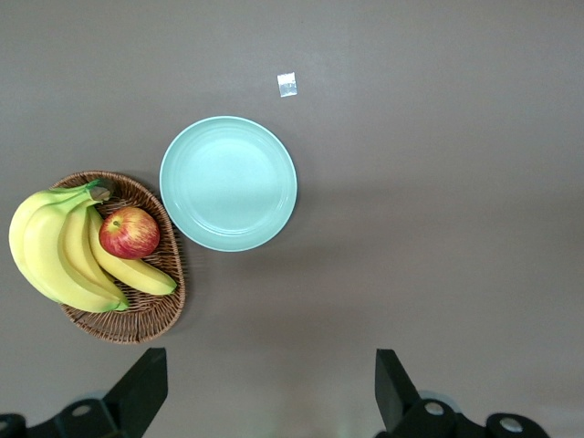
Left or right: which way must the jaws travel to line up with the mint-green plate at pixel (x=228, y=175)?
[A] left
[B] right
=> A
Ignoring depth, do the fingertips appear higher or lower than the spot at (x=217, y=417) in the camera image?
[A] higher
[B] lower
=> A
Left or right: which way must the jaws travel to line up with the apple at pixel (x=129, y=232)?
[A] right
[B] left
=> B
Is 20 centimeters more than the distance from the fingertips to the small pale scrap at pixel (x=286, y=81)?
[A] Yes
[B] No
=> B
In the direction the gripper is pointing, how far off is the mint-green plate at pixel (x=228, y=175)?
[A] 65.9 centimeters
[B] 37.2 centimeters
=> B
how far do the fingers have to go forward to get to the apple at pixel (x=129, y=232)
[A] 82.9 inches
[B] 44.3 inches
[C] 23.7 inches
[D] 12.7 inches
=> D
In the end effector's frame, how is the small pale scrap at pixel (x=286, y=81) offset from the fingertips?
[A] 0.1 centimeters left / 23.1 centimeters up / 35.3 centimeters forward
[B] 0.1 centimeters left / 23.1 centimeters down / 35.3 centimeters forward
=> A
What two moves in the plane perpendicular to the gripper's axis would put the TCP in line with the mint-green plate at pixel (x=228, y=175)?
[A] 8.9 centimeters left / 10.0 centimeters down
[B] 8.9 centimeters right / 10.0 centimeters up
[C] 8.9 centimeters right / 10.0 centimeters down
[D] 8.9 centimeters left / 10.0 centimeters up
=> D
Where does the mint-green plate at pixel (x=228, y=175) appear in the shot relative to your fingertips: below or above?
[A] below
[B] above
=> B
